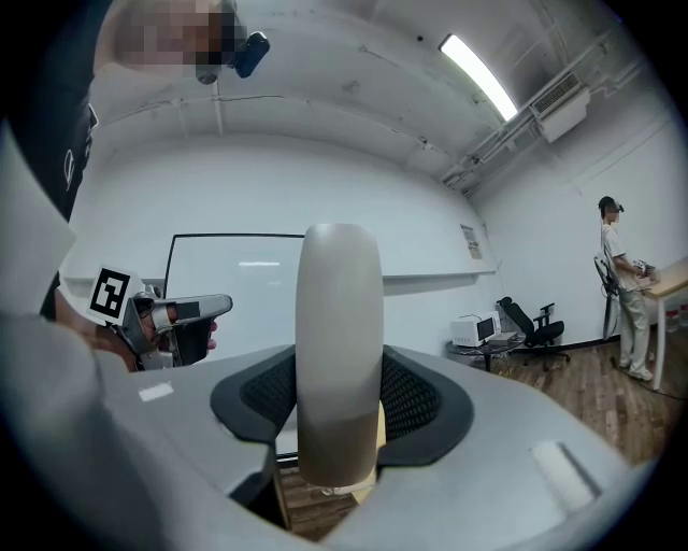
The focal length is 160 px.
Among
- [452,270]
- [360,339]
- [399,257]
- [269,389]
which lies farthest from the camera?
[452,270]

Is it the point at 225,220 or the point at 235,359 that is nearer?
the point at 235,359

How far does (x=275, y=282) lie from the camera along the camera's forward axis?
0.904m

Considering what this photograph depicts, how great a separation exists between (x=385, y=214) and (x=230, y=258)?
4.704 ft

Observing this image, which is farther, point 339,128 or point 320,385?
point 339,128

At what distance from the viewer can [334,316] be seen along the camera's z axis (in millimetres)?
81

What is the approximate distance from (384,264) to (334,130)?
173.6cm

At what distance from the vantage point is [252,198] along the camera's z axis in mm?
1120

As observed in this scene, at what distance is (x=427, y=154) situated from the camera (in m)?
1.948

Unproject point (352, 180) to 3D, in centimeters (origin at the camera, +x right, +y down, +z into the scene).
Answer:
(8.8, -98.1, 161.0)

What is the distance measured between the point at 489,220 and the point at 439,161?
1.457 metres

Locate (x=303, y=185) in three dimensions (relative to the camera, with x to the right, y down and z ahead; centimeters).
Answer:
(-36.3, -78.1, 135.3)

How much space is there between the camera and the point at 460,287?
195.7 cm

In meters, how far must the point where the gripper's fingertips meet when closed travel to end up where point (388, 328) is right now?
1.454

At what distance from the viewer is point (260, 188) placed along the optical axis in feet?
3.857

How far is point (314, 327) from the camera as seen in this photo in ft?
0.267

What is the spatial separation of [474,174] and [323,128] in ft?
8.755

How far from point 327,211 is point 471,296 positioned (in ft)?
7.398

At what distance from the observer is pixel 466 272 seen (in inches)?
72.52

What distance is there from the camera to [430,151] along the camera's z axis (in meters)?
1.890

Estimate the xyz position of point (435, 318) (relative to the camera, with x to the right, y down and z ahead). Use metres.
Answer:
(1.028, 0.514, 1.647)

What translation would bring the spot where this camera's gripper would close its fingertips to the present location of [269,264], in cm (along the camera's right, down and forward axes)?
(-43.7, -10.0, 81.6)

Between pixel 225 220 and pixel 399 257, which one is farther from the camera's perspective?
pixel 399 257

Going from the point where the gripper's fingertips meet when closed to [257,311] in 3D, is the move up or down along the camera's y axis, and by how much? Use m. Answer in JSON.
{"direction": "down", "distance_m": 0.164}

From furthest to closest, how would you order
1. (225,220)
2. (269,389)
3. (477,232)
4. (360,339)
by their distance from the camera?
(477,232) → (225,220) → (360,339) → (269,389)

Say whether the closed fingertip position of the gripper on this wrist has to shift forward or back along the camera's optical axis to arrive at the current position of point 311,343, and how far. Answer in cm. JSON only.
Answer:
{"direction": "back", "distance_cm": 2.6}

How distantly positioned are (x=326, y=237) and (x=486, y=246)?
3.387 m
